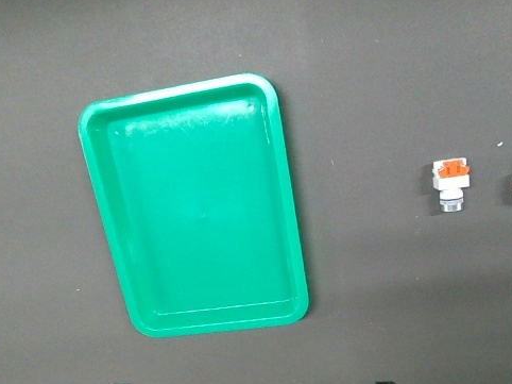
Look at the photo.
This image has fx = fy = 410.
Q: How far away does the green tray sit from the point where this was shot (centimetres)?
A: 55.3 centimetres.
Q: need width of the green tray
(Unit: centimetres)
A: 26.0 centimetres.
